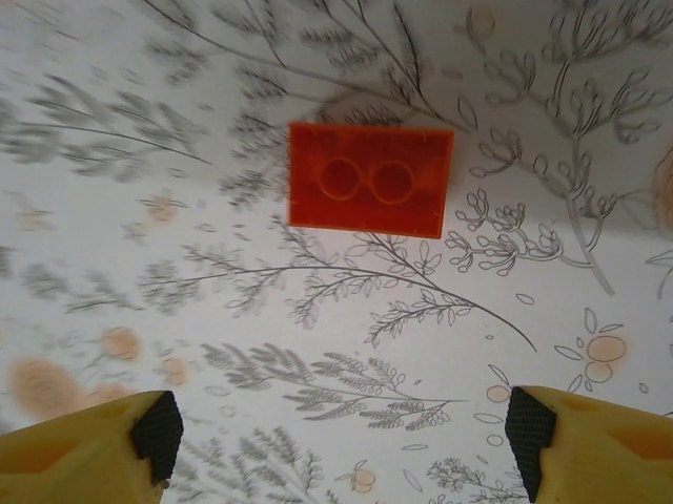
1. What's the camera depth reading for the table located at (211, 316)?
About 0.173 metres
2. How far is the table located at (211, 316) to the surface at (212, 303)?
About 0.006 metres
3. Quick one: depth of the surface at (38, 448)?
About 0.068 metres
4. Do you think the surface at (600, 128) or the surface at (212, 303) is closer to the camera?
The surface at (600, 128)
